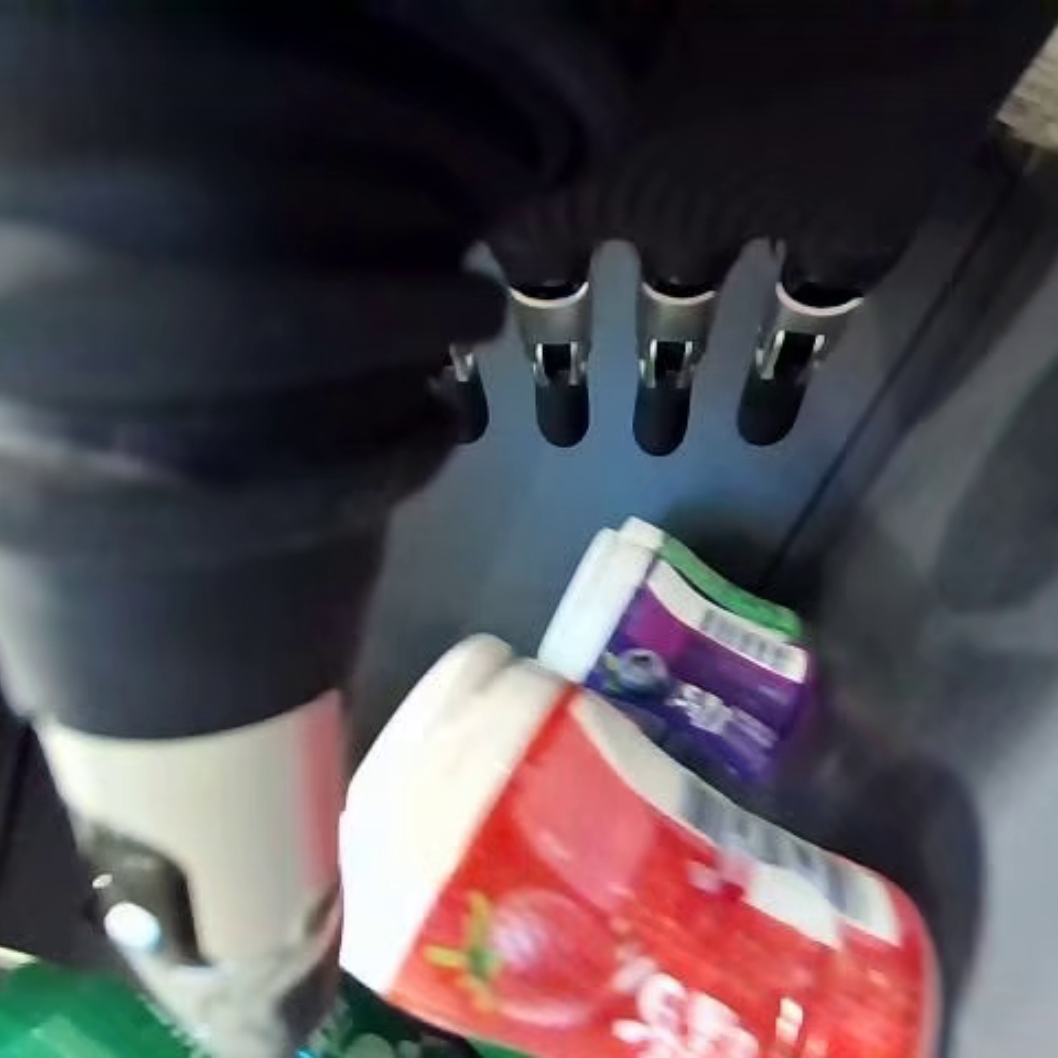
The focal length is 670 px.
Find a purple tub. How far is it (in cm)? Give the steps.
Pixel: (708, 673)
Edge pixels: (572, 581), (801, 726)
Span in the image = √((801 - 572)² + (726 - 581)²) = 271 px
Physical span ≈ 10.3 cm
Depth = focal length · physical span / span in the image = 670 · 10.3 / 271 = 25.5 cm
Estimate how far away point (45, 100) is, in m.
0.037
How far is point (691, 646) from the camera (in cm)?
25.9
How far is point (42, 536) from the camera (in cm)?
5.0
